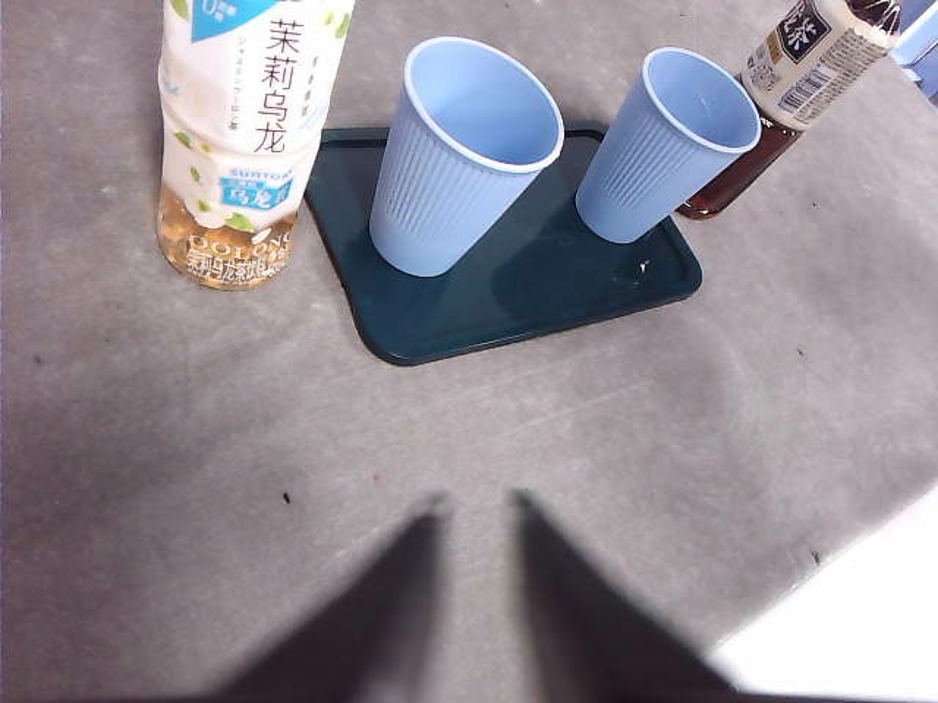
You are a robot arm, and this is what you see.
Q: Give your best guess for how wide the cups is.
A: 75mm.
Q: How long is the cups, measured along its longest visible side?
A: 122mm.
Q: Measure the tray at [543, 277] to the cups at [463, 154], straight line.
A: 150mm.
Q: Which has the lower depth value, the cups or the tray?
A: The cups.
